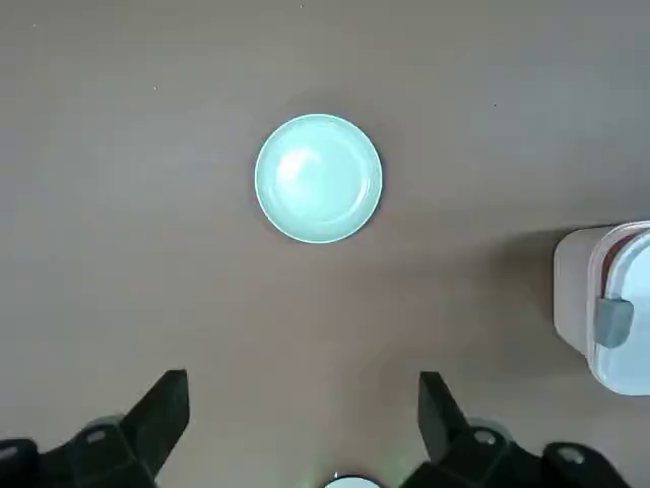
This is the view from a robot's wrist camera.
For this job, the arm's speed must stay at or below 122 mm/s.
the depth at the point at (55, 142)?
0.634 metres

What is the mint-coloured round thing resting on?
A greyish-brown surface

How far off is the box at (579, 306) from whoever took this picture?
0.567 metres

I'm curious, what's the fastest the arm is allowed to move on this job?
122 mm/s

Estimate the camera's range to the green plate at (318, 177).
0.634 metres

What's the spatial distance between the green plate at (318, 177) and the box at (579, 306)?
0.434 metres

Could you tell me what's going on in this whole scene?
A round mint-green plate sits on a plain greyish-brown surface, with part of a clear-sided container with a pale lid at the right edge. Two black gripper fingers reach in from the bottom corners, and a small part of a pale rounded shape shows between them at the bottom edge.

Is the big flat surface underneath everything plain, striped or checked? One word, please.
Plain

